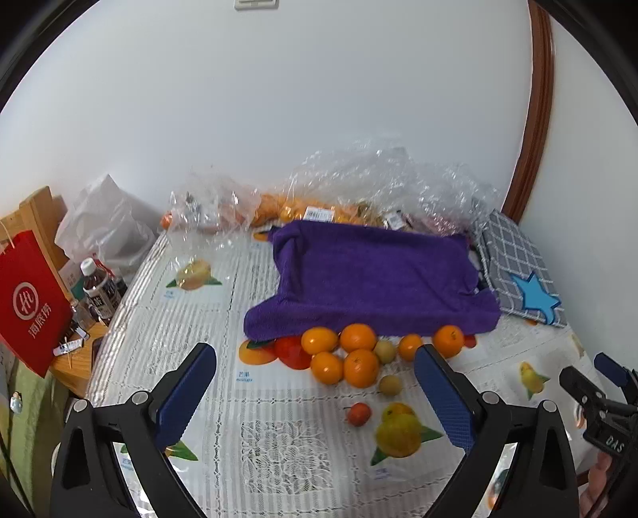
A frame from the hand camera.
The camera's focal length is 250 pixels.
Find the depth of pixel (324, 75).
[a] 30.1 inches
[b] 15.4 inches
[b] 15.4 inches
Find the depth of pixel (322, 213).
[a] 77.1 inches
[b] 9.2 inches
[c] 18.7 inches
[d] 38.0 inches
[c] 18.7 inches
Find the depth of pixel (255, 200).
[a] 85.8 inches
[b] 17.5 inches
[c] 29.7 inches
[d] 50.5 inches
[b] 17.5 inches
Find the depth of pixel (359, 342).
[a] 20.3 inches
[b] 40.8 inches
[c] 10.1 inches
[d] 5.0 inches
[c] 10.1 inches
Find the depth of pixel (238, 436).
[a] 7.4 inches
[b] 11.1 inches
[a] 7.4 inches
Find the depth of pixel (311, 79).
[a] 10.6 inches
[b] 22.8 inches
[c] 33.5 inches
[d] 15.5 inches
[d] 15.5 inches
